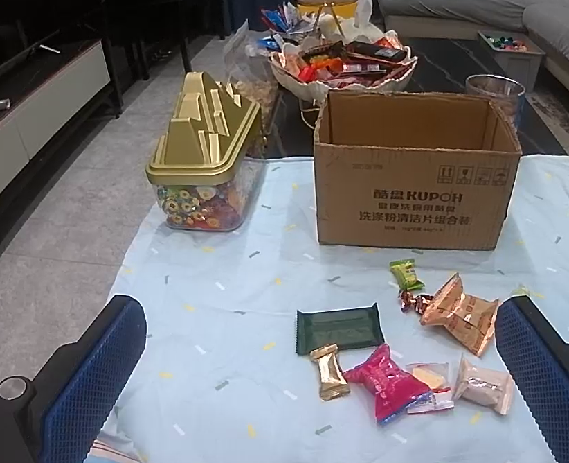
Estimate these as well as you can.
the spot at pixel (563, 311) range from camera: 41.4 centimeters
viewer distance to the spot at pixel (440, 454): 32.8 centimeters
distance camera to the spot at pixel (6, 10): 132.4 centimeters
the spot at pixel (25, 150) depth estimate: 125.5 centimeters
